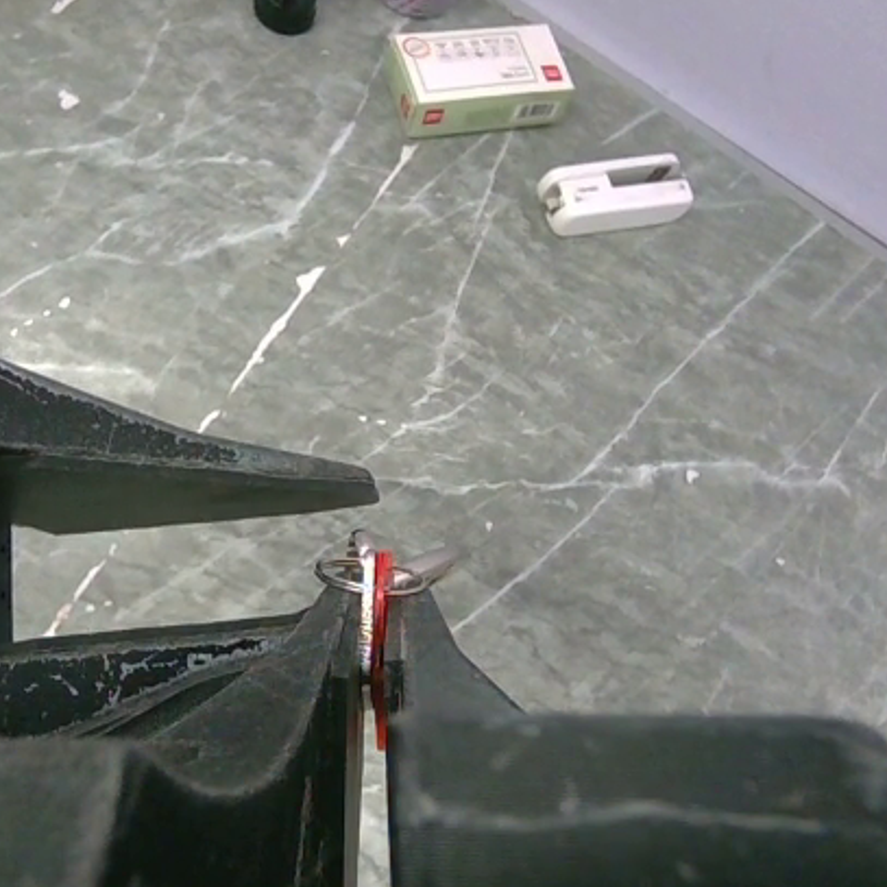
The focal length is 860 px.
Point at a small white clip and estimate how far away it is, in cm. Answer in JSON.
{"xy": [622, 192], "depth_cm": 55.2}
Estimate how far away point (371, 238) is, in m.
0.525
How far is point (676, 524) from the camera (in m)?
0.518
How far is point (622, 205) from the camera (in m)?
0.550
